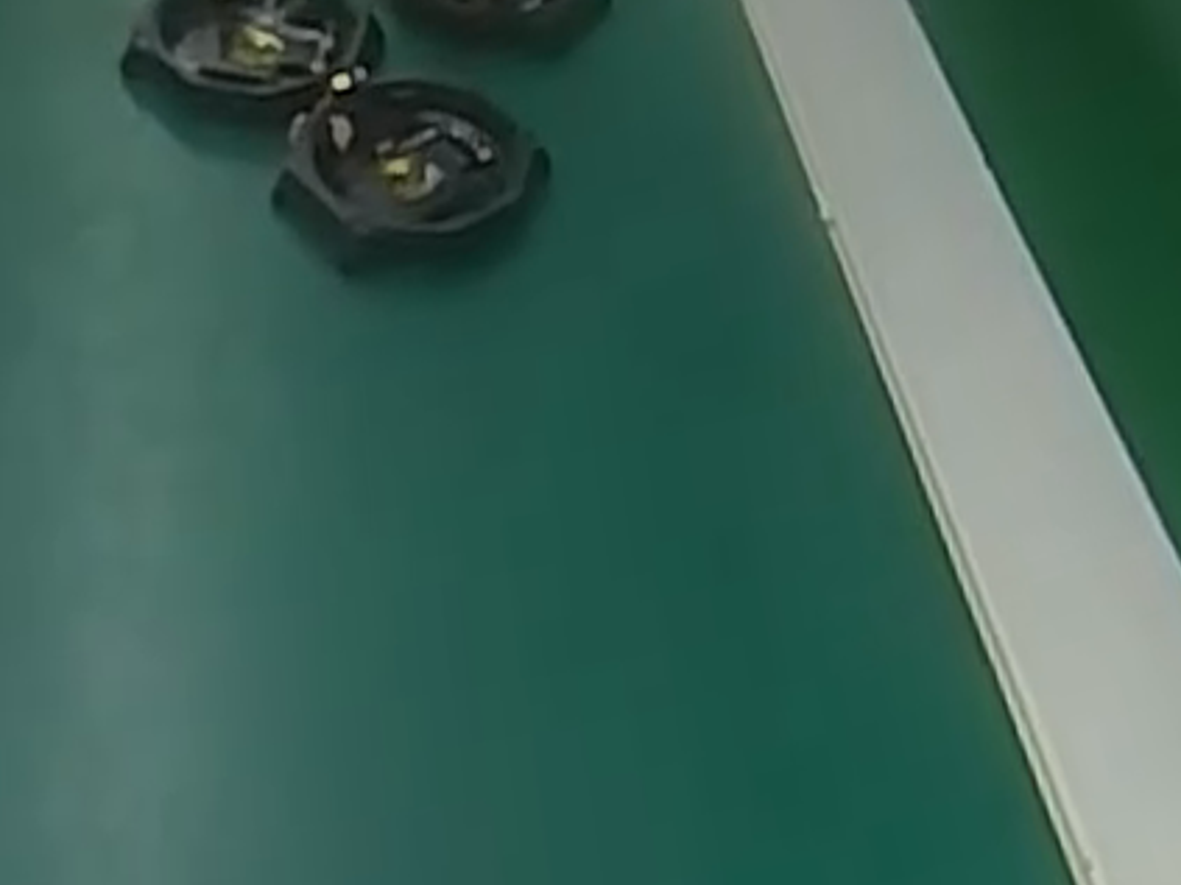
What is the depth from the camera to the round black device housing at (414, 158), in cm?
41.7
